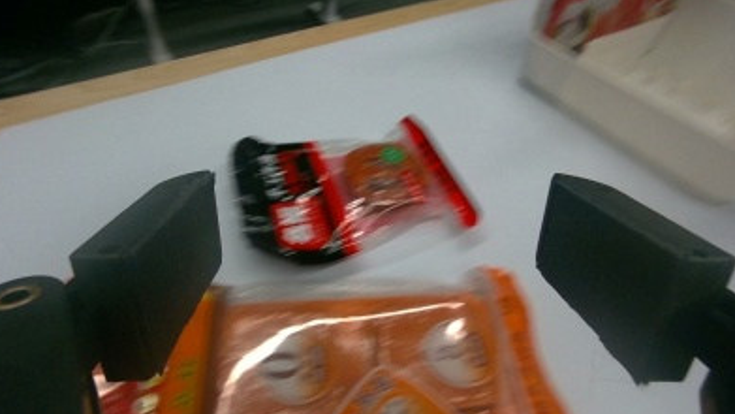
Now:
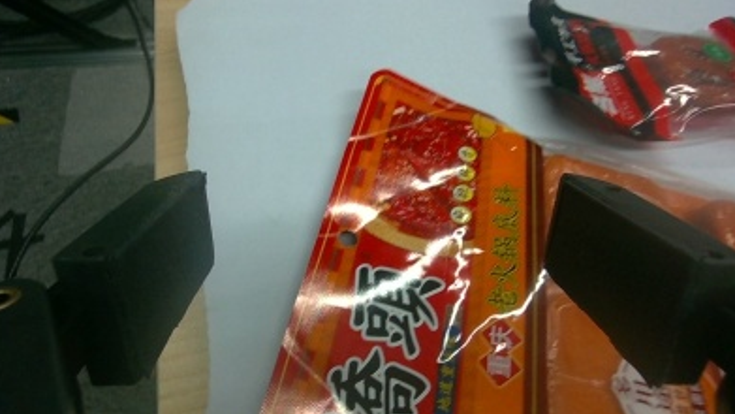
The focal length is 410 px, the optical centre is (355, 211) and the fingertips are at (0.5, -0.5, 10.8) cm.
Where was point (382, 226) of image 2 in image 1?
out of view
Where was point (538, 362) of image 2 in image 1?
out of view
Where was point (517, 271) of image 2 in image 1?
out of view
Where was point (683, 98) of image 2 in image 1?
[361, 210]
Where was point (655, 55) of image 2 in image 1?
[343, 172]
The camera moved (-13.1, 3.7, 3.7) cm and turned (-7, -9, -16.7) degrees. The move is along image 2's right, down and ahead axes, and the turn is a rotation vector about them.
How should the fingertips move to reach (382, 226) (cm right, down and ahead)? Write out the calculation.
In image 1: out of view, so can't triangulate
Depth by eye ≈ 17.0 cm
Right of the camera = (x - centre x) × depth / focal length = (382 - 355) × 17.0 / 410 = 1.1 cm
Down from the camera = (y - centre y) × depth / focal length = (226 - 211) × 17.0 / 410 = 0.6 cm
Offset = (right, down, depth) - fingertips = (1.1, 0.6, 17.0) - (0.5, -0.5, 10.8) = (0.6, 1.1, 6.2) cm
Between the fingers? no
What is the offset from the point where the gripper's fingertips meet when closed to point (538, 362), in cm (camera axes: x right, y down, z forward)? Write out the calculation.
In image 1: out of view, so can't triangulate
Depth by eye ≈ 14.1 cm
Right of the camera = (x - centre x) × depth / focal length = (538 - 355) × 14.1 / 410 = 6.3 cm
Down from the camera = (y - centre y) × depth / focal length = (362 - 211) × 14.1 / 410 = 5.2 cm
Offset = (right, down, depth) - fingertips = (6.3, 5.2, 14.1) - (0.5, -0.5, 10.8) = (5.8, 5.7, 3.3) cm
Between the fingers? no
